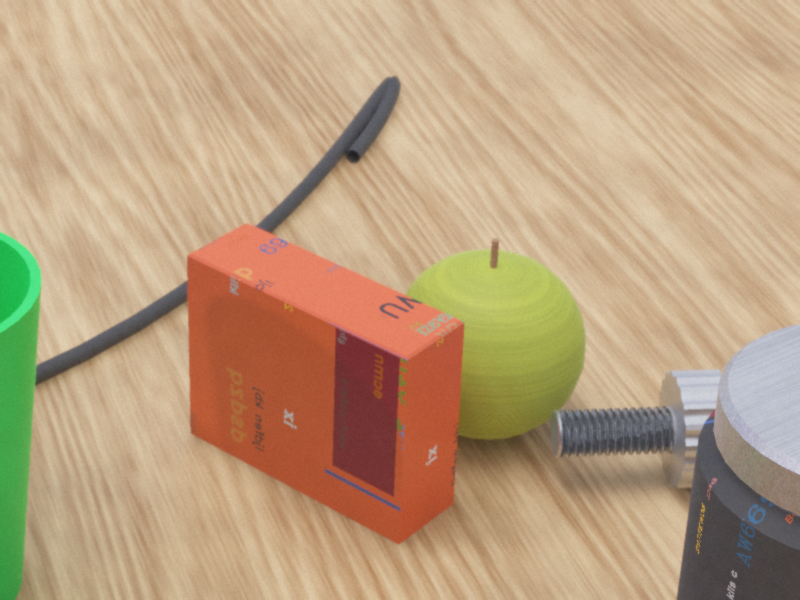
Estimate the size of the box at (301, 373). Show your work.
Real size ≈ 9.6 cm
Edges: (188, 322), (456, 444)
Size in pixels = √((456 - 188)² + (444 - 322)²) = 294 px
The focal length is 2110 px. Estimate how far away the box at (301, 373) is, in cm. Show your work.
Distance = focal length × real size / size in pixels = 2110 × 9.6 / 294 = 68.9 cm
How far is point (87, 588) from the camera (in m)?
0.635
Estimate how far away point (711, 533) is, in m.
0.508
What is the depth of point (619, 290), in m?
0.793
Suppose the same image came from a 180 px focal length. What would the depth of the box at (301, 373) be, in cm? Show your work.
Distance = focal length × real size / size in pixels = 180 × 9.6 / 294 = 5.9 cm
